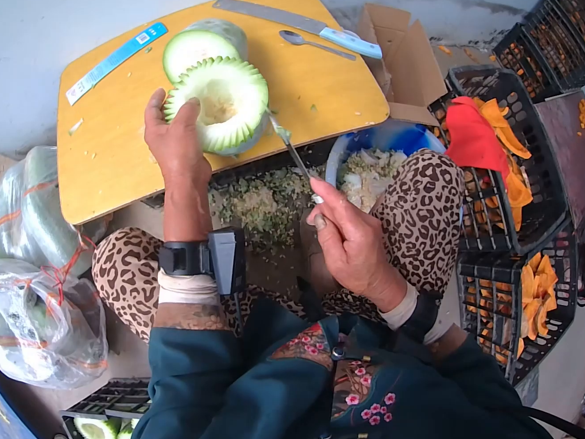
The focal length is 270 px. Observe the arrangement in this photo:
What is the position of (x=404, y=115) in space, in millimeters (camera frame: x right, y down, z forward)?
(243, -218, 515)

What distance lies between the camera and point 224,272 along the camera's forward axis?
0.885ft

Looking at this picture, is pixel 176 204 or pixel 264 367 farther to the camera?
pixel 176 204

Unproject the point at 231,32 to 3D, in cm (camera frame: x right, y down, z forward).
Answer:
(-7.4, -26.0, 30.5)

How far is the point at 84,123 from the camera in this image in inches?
14.58

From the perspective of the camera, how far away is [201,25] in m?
0.291

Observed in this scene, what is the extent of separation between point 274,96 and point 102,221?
1.734 ft

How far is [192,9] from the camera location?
0.420 m

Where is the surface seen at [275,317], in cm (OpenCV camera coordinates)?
(-2.2, 14.1, 37.6)

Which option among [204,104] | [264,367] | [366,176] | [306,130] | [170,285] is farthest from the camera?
[366,176]

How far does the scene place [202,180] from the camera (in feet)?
0.931

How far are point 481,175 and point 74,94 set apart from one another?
92.2cm

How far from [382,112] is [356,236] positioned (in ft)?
0.877

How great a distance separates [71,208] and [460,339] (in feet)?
2.041

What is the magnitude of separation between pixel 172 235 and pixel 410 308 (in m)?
0.279

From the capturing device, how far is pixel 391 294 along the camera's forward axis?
0.284 meters

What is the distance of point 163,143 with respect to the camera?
0.256 meters

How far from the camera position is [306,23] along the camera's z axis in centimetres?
42.9

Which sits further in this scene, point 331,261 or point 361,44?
point 361,44

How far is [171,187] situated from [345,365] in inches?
9.63

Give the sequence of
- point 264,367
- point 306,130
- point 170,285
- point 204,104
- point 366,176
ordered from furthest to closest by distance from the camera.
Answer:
point 366,176
point 306,130
point 204,104
point 170,285
point 264,367

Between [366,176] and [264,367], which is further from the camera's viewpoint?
[366,176]

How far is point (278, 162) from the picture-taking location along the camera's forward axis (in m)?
0.675
